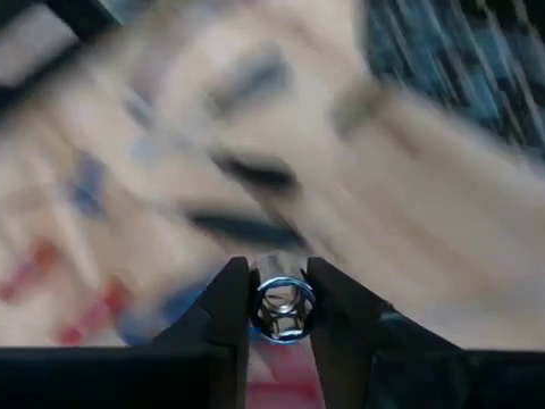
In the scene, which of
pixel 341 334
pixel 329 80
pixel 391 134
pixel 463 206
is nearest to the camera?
pixel 341 334

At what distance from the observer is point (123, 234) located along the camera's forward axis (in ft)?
1.216

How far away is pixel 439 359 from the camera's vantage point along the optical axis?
1.76 inches

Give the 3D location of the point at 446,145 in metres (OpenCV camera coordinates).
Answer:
(0.154, -0.052, 0.336)

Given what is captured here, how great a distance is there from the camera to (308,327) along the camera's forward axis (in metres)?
0.088

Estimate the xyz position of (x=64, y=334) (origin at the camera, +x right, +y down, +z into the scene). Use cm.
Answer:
(-19.7, 12.3, 32.8)

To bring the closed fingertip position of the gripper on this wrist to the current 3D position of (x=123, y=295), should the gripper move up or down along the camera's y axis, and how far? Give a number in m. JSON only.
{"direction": "down", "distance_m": 0.068}

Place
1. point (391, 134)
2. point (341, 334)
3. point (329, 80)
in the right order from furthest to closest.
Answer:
point (329, 80), point (391, 134), point (341, 334)

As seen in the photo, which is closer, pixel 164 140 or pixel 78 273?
pixel 78 273

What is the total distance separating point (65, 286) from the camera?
0.358 meters

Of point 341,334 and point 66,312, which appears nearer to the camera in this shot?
point 341,334

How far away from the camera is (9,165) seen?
46.5 cm

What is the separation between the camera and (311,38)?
1.439 feet

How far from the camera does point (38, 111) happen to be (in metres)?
0.502

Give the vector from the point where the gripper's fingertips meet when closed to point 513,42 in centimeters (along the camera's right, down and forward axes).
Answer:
(13.9, -11.4, 11.5)

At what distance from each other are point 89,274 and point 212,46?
1.053 ft

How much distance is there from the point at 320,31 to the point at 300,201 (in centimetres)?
22.8

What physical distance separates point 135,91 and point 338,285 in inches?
18.26

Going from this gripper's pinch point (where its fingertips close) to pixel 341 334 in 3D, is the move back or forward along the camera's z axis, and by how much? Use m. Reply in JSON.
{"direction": "back", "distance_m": 0.036}

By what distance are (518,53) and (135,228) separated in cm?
34.3

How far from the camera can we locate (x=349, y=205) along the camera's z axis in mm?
330

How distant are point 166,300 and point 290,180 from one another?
0.159m

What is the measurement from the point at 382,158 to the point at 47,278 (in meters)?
0.360

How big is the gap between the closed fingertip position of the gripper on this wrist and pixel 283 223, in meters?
0.227

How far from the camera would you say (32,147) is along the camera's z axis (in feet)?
1.542

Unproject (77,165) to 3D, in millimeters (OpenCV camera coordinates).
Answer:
(-241, -49, 433)

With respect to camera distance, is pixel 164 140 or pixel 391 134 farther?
pixel 164 140
